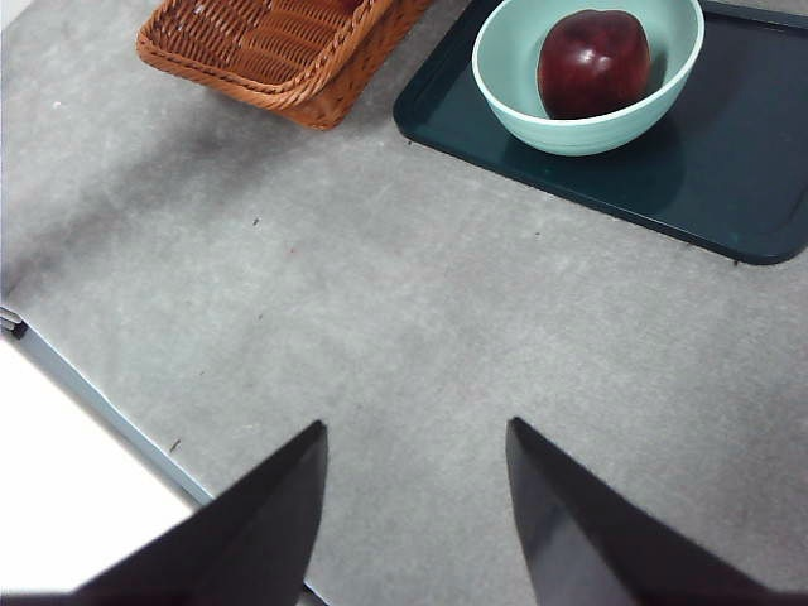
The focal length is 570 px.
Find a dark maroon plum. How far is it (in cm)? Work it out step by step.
Pixel: (594, 59)
Opposite edges: (538, 65), (649, 65)
Size in the image = 649 - 538 = 111 px
Real size ≈ 5.9 cm
Depth = focal length × real size / size in the image = 570 × 5.9 / 111 = 30.3 cm
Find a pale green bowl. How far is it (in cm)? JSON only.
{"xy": [557, 130], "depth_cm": 29.7}
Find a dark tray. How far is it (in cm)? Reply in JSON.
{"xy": [734, 164], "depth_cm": 31.3}
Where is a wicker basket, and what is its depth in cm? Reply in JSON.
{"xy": [272, 57], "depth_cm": 46.3}
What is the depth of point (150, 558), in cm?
7.3
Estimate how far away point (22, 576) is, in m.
0.33
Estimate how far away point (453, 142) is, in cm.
37.6
